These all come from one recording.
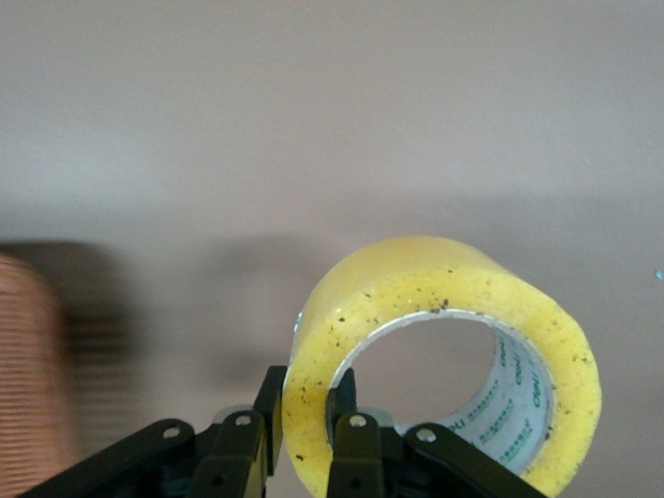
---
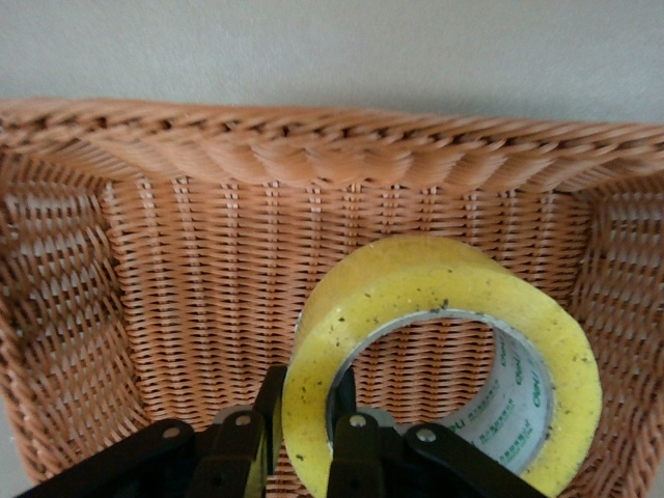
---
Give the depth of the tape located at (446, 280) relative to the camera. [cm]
12.6 centimetres

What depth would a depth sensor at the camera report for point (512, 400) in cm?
16.6 centimetres

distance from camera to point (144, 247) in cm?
23.4 centimetres

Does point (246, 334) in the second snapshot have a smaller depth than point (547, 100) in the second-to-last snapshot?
yes

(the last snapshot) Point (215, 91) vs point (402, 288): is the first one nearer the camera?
no

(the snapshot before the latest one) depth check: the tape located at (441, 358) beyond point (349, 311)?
yes

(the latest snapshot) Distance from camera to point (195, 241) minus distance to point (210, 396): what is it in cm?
-4.0 centimetres

